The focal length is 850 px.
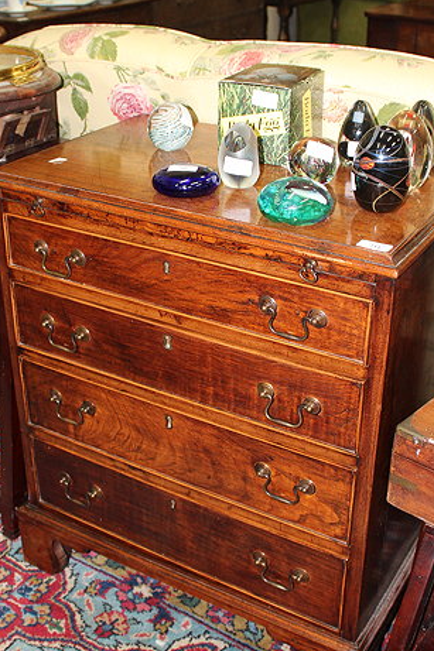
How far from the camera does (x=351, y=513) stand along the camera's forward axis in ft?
5.01

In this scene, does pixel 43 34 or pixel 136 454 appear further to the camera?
pixel 43 34

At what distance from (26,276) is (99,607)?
2.65 ft

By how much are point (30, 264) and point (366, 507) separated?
2.71 feet

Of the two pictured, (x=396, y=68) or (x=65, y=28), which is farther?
(x=65, y=28)

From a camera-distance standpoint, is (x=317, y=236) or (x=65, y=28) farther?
(x=65, y=28)

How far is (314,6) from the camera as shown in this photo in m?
6.16

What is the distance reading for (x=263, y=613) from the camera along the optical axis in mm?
1727

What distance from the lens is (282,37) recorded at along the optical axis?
5.52m

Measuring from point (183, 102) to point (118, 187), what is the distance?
49 centimetres

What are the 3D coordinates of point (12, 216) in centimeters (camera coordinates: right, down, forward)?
(-41, -22, 172)

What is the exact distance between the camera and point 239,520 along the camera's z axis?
169 centimetres

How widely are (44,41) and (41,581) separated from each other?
4.46ft

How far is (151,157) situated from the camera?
1.74 meters

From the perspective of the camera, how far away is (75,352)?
1.78 metres

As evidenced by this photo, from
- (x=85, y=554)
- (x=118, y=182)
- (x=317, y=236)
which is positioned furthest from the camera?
(x=85, y=554)

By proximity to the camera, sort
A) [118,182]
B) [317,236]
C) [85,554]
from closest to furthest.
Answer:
[317,236] < [118,182] < [85,554]

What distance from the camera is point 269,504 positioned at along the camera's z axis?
1.63 metres

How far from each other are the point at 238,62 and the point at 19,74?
50cm

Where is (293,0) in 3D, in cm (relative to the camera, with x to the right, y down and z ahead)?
(49, -207, 546)

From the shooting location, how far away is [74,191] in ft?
5.20

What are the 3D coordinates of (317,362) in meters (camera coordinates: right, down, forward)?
(0.17, 0.06, 1.43)

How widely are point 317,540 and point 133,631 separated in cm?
59
